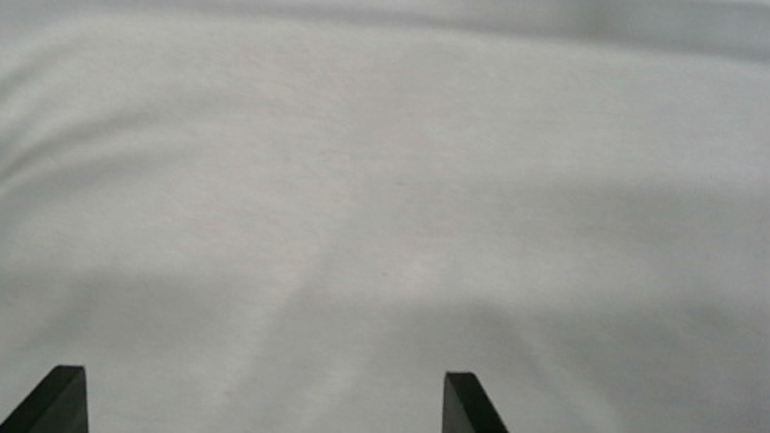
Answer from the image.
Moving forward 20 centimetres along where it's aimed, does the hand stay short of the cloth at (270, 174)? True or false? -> false
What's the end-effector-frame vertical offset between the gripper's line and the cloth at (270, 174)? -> I'd say 4.6 centimetres up.
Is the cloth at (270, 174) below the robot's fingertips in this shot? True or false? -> False.
